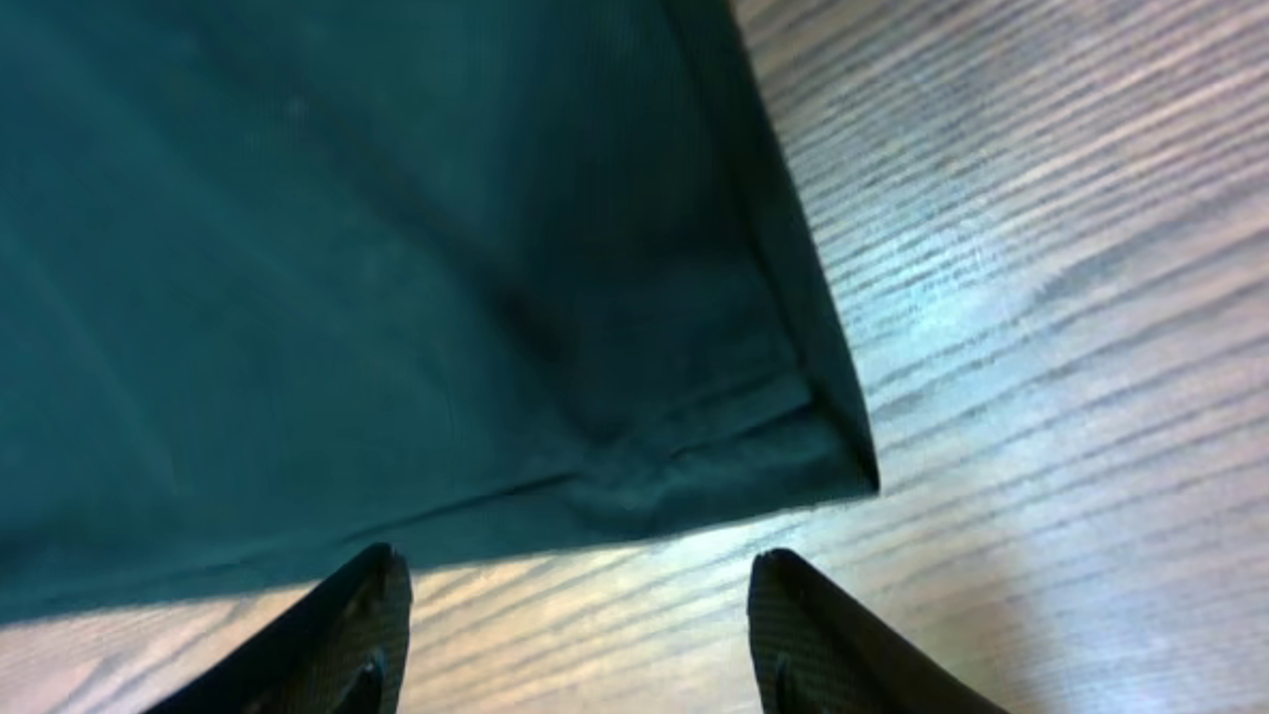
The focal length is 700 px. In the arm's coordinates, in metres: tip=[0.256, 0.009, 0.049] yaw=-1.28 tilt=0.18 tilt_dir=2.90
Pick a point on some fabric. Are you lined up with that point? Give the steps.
Fabric: pixel (361, 281)
Going straight down, the gripper lands at: (605, 342)
Gap right in the picture ≈ -0.050 m
Gap up in the picture ≈ 0.010 m
Picture right, in the arm's axes = (cos(yaw), sin(yaw)) = (cos(-1.28), sin(-1.28)) = (0.287, -0.958)
Picture up, in the arm's axes = (-sin(yaw), cos(yaw)) = (0.958, 0.287)
Move = gap right * picture right + gap up * picture up = -0.050 * (0.287, -0.958) + 0.010 * (0.958, 0.287) = (-0.005, 0.051) m
Target = tip + move = (0.256, 0.009) + (-0.005, 0.051) = (0.251, 0.060) m
Length of the move = sqrt((-0.005)^2 + 0.051^2) = 0.051 m
Lined up (within 0.02 m)? 0.051 >= 0.02, so no
